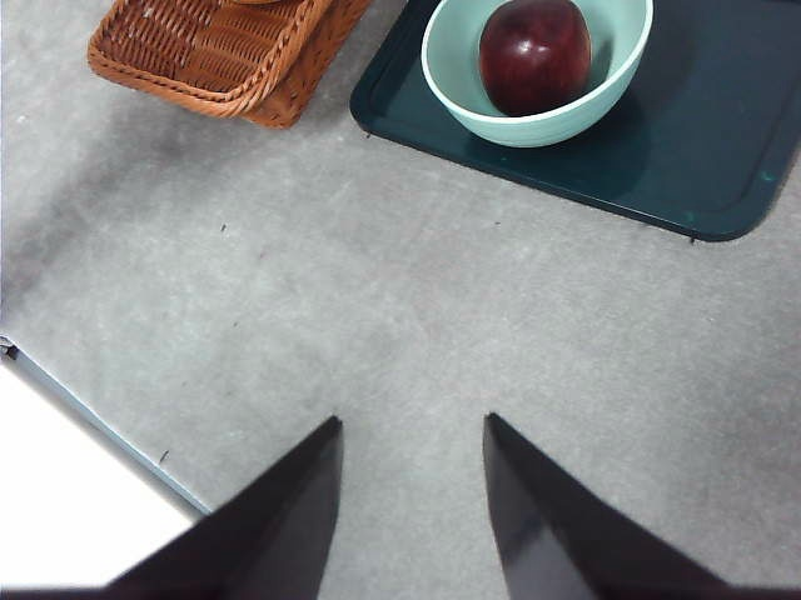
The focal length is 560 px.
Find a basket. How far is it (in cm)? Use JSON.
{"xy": [214, 51], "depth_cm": 46.0}
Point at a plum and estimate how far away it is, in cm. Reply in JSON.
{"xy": [535, 53], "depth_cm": 29.1}
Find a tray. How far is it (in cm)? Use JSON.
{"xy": [701, 150], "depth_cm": 30.2}
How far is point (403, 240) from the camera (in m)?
0.348
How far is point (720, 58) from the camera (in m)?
0.317
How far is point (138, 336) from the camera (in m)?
0.391
